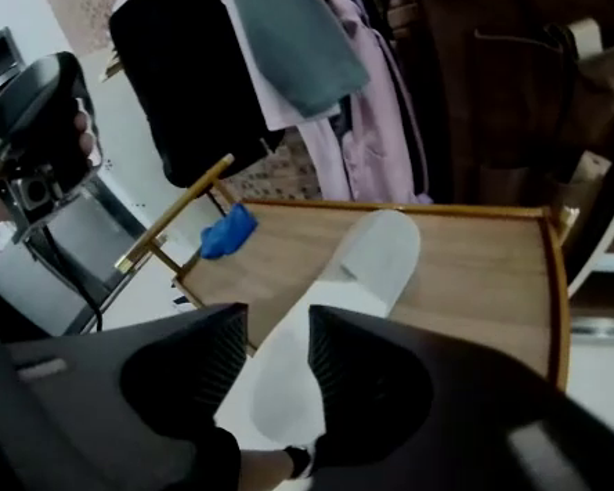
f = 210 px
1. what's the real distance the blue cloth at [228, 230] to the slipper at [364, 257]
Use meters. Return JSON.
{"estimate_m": 0.301}
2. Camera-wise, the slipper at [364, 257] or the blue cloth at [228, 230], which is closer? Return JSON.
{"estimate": "slipper"}
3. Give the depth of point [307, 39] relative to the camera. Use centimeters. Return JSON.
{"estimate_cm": 18.2}
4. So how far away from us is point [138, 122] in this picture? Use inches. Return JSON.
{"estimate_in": 42.2}
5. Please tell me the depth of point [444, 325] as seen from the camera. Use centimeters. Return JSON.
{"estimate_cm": 20.6}
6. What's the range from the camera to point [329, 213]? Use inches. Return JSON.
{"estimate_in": 15.1}
